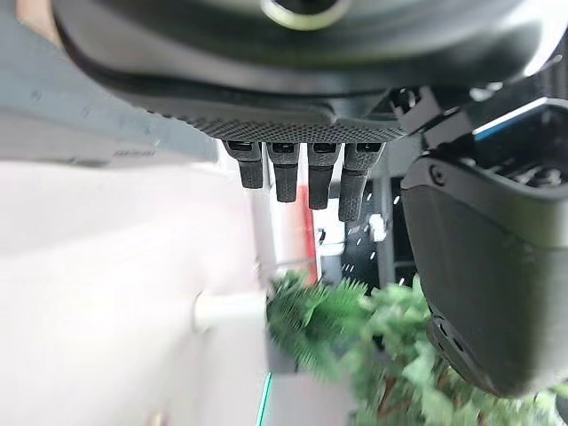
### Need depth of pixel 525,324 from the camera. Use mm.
73 millimetres.

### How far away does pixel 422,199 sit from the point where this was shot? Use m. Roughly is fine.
0.08 metres.

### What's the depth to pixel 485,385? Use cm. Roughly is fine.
10 centimetres.

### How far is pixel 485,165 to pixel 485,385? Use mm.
88 millimetres.

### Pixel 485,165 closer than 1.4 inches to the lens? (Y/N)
N.

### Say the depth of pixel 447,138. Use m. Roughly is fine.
0.06 metres.

